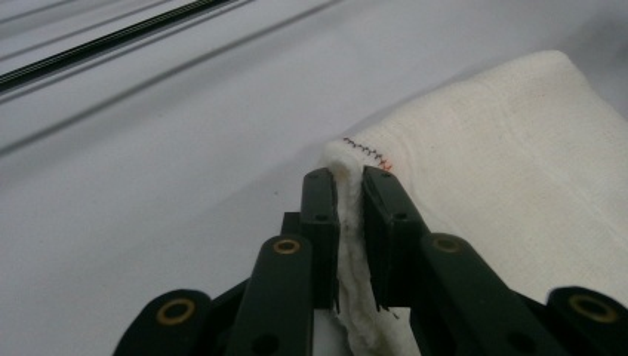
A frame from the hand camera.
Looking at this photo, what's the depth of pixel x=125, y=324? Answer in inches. 3.6in.
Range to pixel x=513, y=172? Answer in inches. 4.1in.
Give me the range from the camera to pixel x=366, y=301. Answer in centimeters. 8.4cm.
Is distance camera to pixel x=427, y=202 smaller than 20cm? Yes.
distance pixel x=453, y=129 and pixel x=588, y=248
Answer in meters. 0.053m.
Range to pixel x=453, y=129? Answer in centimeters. 10.7cm.
